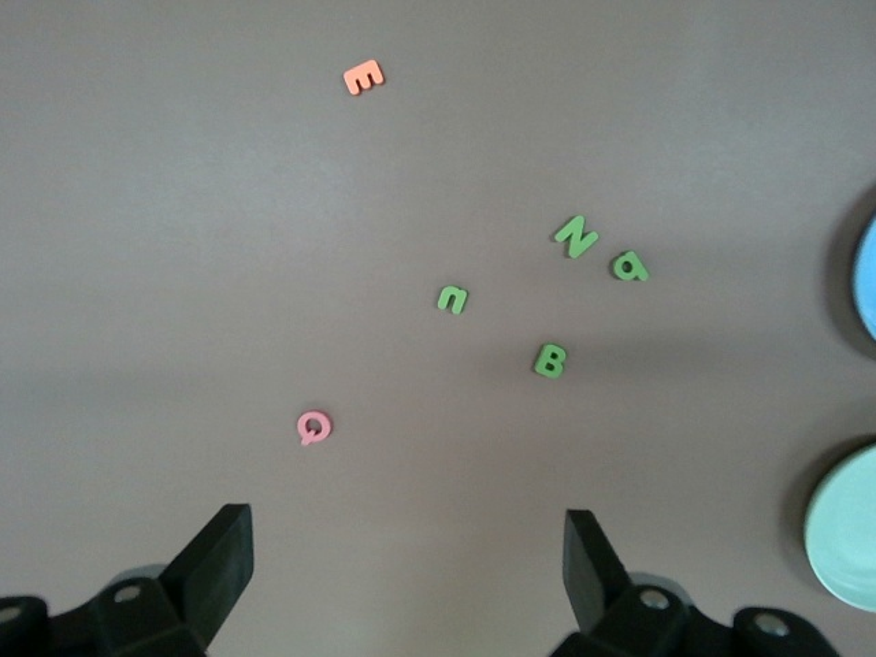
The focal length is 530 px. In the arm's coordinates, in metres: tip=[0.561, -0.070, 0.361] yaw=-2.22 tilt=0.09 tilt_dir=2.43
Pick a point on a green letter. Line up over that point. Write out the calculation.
Green letter: at (552, 356)
Where the gripper would land: (433, 331)
Gap right in the image ~ 0.116 m
Gap up in the image ~ -0.027 m
Image right, in the arm's axes = (cos(yaw), sin(yaw)) = (cos(-2.22), sin(-2.22)) = (-0.605, -0.797)
Image up, in the arm's axes = (-sin(yaw), cos(yaw)) = (0.797, -0.605)
Move = gap right * image right + gap up * image up = 0.116 * (-0.605, -0.797) + (-0.027) * (0.797, -0.605) = (-0.092, -0.076) m
Goal = tip + move = (0.561, -0.070) + (-0.092, -0.076) = (0.469, -0.146) m
Distance to move = sqrt((-0.092)**2 + (-0.076)**2) = 0.119 m
Lined up already (within 0.02 m)? 0.119 >= 0.02, so no
